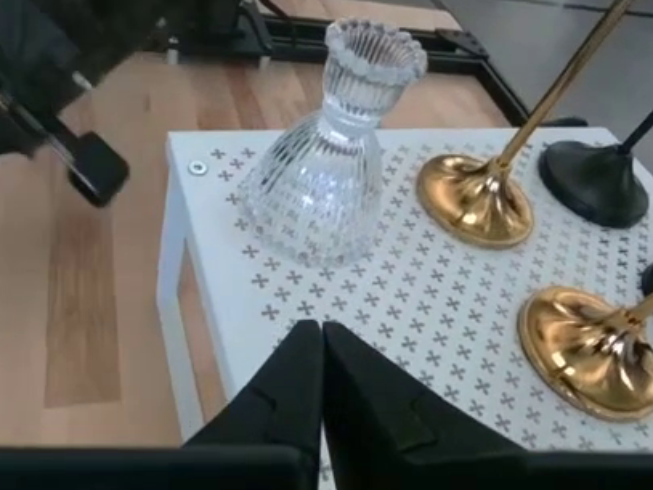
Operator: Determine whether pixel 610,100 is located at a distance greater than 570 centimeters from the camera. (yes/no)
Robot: No
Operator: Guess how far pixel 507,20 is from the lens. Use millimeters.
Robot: Approximately 3142 millimeters
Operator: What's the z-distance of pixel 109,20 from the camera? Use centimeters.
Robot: Approximately 32.9 centimeters
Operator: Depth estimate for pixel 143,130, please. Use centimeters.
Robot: Approximately 48.3 centimeters
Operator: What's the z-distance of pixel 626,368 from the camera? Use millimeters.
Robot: Approximately 238 millimeters
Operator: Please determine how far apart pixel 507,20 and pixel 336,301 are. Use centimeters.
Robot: Approximately 337.4 centimeters
